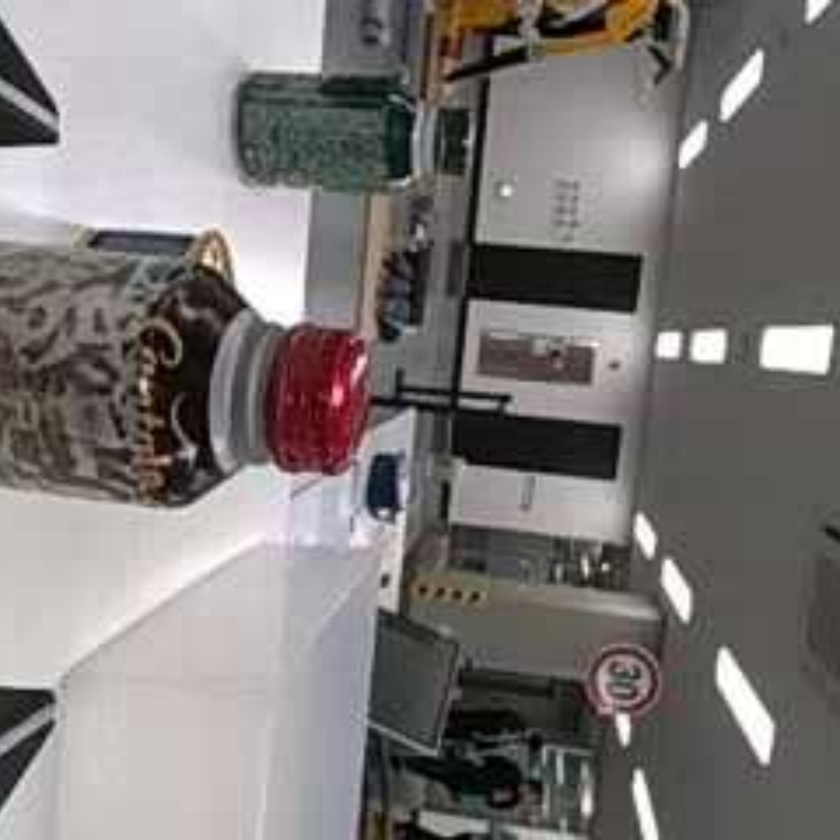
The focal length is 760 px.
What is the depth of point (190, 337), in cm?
17.0
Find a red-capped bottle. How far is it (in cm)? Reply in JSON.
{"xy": [26, 372], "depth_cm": 16.9}
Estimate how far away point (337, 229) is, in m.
3.884
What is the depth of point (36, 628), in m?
0.302
